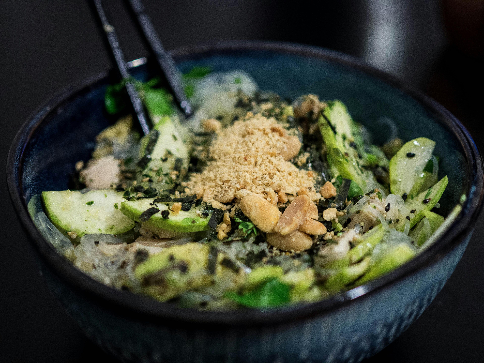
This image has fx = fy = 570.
depth of the green herb leaf at [263, 295]
A: 37.2 centimeters
B: 17.8 centimeters
Answer: B: 17.8 centimeters
Distance from the green vegetable slice at [86, 211] to the green herb leaf at [263, 295]?
A: 8.8 centimeters
B: 4.2 centimeters
C: 2.0 centimeters
Answer: A: 8.8 centimeters
Does the camera see the green vegetable slice at [86, 211] at a greater distance than the surface at [201, 260]?
A: No
B: Yes
Answer: B: Yes
Which sits closer to the camera, the surface at [339, 88] or the nori strip at [175, 199], in this frame?
A: the surface at [339, 88]
B: the nori strip at [175, 199]
Answer: B: the nori strip at [175, 199]
